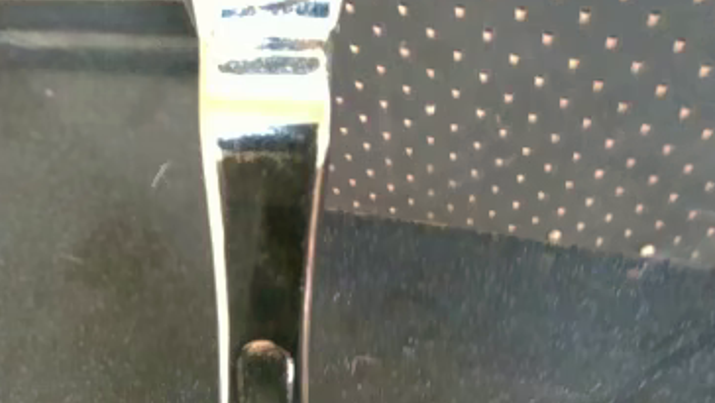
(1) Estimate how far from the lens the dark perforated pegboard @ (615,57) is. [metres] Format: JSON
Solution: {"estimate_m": 0.308}
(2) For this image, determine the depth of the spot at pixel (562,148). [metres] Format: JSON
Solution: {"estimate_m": 0.364}
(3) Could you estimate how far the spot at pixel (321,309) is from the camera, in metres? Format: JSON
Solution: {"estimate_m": 0.434}
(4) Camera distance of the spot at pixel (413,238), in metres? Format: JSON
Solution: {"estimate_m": 0.453}
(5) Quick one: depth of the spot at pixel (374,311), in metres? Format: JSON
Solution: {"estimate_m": 0.429}
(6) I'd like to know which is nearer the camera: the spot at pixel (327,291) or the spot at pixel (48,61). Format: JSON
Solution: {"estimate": "spot at pixel (327,291)"}
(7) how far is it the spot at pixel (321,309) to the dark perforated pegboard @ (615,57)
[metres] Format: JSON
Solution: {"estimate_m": 0.231}
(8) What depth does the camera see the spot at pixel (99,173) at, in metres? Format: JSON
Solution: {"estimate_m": 0.510}
